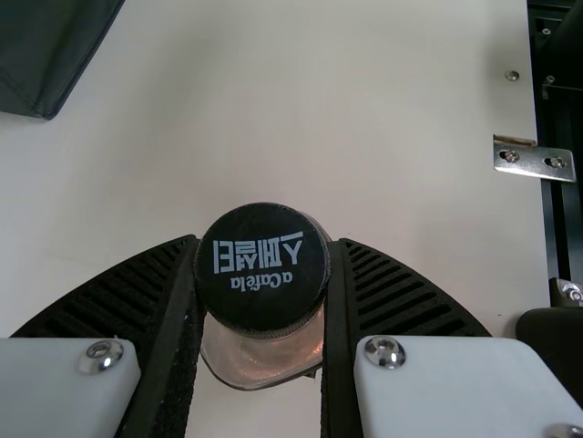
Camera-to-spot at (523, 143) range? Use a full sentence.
The distance from the camera to the spot at (523, 143) is 326 millimeters.
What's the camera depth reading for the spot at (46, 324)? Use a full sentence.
The estimated depth of the spot at (46, 324) from the camera is 80 millimeters.
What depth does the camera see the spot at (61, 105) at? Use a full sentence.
Relative to the camera, the spot at (61, 105) sits at a depth of 355 millimeters.
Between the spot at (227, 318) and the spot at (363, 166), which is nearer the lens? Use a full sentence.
Of the spot at (363, 166) and the spot at (227, 318), the shallower in depth is the spot at (227, 318).
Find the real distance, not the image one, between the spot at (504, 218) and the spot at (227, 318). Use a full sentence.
Measured point to point, the spot at (504, 218) and the spot at (227, 318) are 280 millimeters apart.
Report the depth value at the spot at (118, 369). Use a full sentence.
The estimated depth of the spot at (118, 369) from the camera is 65 millimeters.
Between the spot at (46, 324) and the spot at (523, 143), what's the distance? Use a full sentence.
Measured point to point, the spot at (46, 324) and the spot at (523, 143) are 376 millimeters apart.
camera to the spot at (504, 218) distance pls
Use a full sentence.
The depth of the spot at (504, 218) is 296 millimeters.
